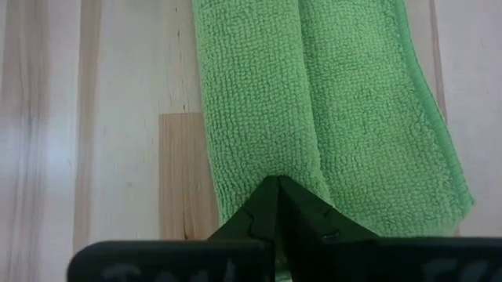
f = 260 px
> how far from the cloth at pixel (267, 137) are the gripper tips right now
2.3 centimeters
